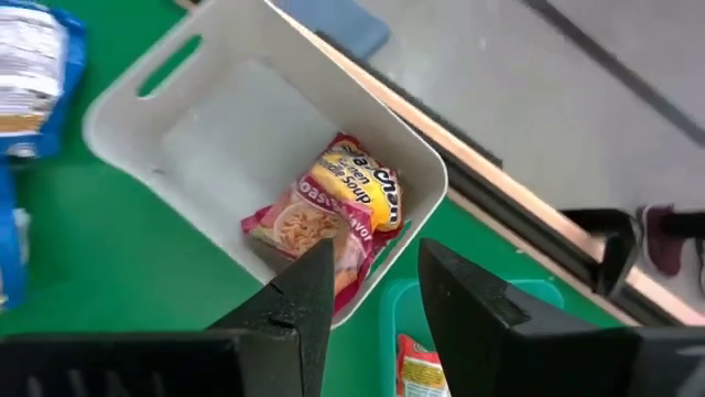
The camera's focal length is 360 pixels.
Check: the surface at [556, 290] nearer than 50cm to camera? Yep
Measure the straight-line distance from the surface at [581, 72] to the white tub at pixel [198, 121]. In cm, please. Estimated: 151.2cm.
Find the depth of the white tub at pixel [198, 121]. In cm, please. Roughly 28.8cm.
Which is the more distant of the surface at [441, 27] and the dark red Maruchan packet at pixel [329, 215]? The surface at [441, 27] is further away.
